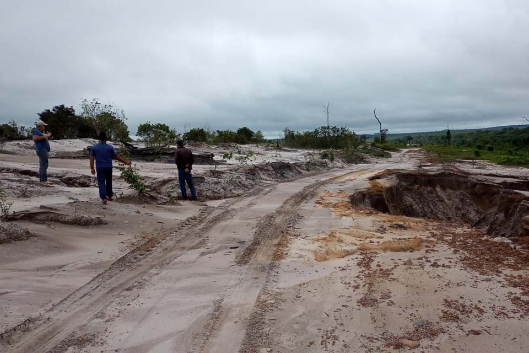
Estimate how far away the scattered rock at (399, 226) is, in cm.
673.4
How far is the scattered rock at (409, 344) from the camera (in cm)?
285.5
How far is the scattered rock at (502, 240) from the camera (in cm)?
559.0
